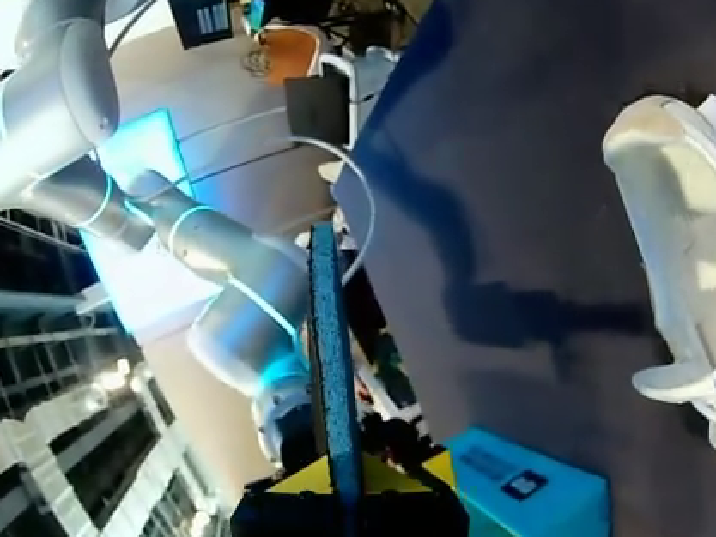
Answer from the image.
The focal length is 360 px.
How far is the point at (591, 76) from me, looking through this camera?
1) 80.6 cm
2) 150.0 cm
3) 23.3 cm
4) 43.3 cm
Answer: 3
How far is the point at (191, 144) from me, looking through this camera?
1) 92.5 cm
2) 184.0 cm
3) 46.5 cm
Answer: 2
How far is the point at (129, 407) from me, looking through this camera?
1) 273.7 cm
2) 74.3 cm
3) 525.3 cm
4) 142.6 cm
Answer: 3
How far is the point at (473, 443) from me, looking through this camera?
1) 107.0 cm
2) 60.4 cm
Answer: 2
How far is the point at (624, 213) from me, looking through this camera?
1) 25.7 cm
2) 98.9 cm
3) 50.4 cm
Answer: 1
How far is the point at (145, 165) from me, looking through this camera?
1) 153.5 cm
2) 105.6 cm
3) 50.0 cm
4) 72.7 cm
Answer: 1
